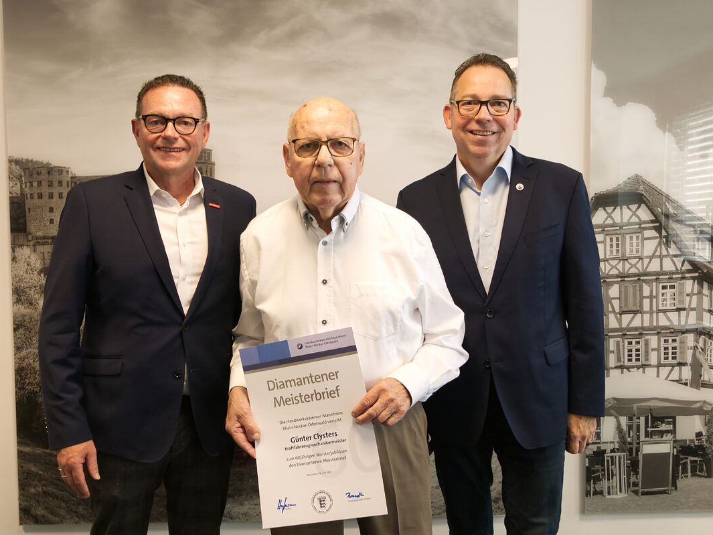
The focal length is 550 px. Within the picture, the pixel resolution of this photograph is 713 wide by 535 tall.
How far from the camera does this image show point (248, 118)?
2488 millimetres

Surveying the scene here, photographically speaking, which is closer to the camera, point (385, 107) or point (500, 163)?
point (500, 163)

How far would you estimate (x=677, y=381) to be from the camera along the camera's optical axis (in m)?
2.64

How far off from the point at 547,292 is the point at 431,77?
1220 mm

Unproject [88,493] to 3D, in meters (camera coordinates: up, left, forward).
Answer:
(-0.71, 0.85, 1.70)

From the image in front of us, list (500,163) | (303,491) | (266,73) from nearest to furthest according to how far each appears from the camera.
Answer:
1. (303,491)
2. (500,163)
3. (266,73)

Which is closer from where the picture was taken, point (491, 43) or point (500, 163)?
point (500, 163)

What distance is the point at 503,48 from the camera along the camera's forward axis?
252 cm

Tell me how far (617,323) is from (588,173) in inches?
27.8

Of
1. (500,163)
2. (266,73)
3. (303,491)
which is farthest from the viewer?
(266,73)

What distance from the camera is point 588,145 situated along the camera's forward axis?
257 centimetres

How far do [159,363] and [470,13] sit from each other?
2.00 metres

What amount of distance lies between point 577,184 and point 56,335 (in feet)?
5.66

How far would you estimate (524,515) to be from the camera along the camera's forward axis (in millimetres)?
1843

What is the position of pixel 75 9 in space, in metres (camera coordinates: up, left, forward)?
(1.16, 1.26, 2.40)

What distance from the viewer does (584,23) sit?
8.42ft

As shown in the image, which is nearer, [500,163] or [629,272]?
[500,163]

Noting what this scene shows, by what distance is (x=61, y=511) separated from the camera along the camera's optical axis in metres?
2.49

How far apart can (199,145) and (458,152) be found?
0.88 m

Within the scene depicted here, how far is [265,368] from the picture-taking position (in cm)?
144

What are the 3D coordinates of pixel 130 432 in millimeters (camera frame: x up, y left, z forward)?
(-516, 708, 1690)

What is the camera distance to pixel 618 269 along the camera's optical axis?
8.58ft

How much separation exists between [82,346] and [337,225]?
100 centimetres
